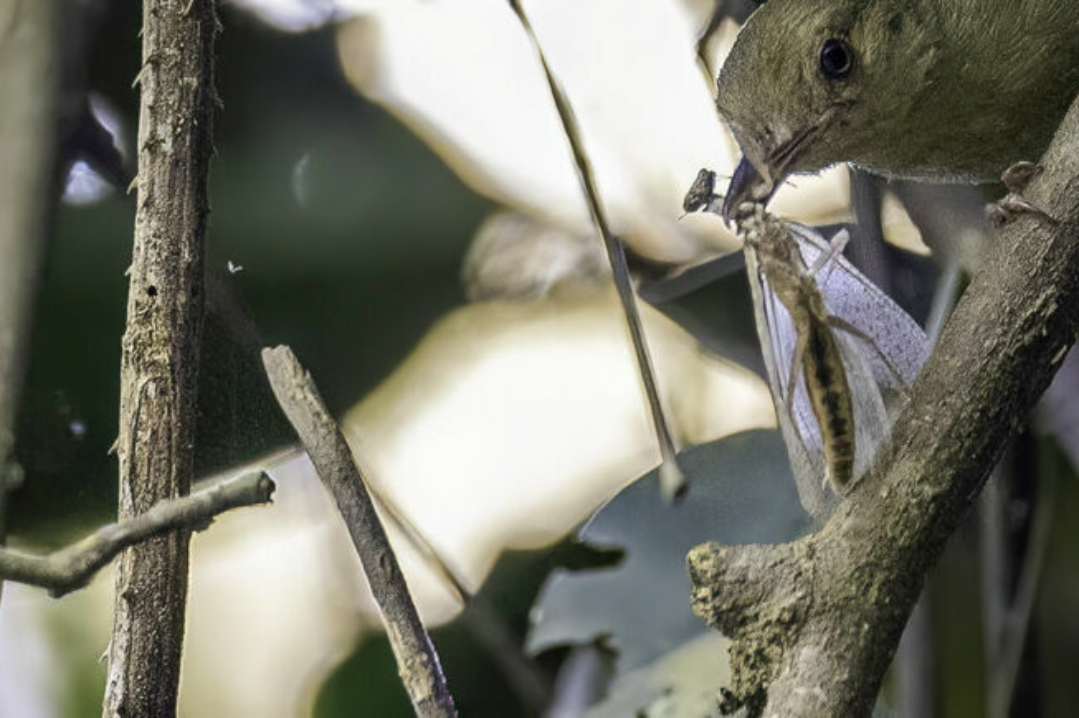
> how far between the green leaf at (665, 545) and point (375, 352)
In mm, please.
Approximately 52mm.
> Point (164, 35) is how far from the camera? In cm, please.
Approximately 23.5cm.
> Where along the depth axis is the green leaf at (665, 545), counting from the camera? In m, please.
Approximately 0.289m.
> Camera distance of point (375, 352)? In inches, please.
Approximately 11.6in.
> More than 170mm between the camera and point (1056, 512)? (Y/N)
Y.
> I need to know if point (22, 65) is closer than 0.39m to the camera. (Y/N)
Y.
